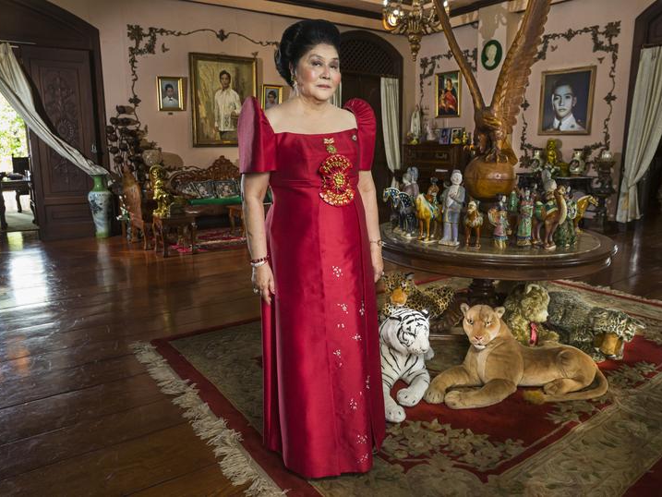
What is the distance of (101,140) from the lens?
24.0ft

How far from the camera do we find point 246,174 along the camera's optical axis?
1853mm

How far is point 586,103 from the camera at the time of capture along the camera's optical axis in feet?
25.2

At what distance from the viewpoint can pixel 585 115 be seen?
25.3 feet

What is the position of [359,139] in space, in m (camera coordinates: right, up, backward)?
(0.11, 0.42, -2.01)

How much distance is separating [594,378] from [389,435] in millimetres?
1153

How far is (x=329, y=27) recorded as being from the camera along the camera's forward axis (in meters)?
1.82

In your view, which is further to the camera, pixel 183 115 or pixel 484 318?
pixel 183 115

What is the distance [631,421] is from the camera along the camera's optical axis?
239cm

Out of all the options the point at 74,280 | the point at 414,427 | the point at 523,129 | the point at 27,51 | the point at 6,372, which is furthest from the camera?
the point at 523,129

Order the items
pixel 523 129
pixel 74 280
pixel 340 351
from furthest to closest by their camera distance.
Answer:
pixel 523 129, pixel 74 280, pixel 340 351

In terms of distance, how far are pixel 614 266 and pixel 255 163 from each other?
471cm

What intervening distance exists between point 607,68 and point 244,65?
5357mm

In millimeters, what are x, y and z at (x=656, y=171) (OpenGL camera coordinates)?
(6025, 1426, -9677)

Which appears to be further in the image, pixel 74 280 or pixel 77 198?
pixel 77 198

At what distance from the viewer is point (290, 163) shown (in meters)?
1.85

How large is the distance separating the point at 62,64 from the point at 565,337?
6991mm

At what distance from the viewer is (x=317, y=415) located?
1.93m

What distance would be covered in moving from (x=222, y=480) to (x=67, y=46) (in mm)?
6838

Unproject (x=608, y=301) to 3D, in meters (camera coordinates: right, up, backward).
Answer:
(2.21, -0.42, -4.17)

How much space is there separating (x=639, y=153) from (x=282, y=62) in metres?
6.97

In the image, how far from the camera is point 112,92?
286 inches

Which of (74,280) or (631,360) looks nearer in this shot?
(631,360)
